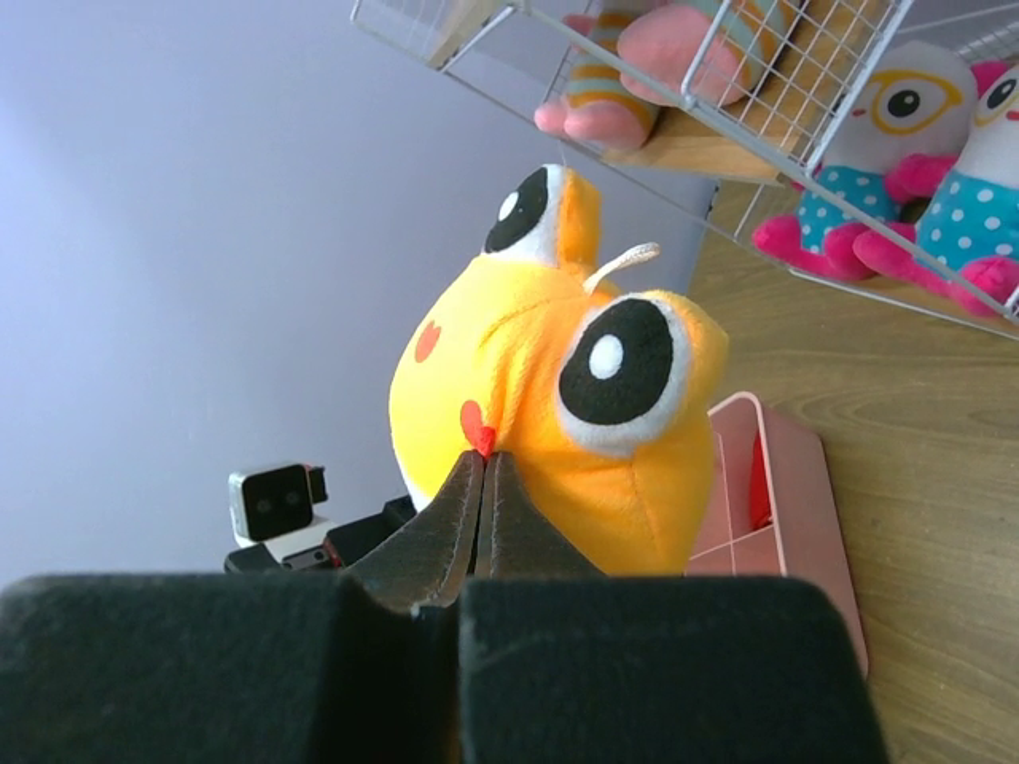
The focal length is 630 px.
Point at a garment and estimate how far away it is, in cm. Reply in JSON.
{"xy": [967, 223], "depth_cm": 40.5}
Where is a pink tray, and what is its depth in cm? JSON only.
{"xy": [801, 545], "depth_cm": 45.4}
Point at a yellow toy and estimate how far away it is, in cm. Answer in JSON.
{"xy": [564, 373], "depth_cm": 14.8}
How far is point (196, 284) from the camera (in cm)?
67.3
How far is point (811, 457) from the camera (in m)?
0.518
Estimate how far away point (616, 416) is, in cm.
13.8
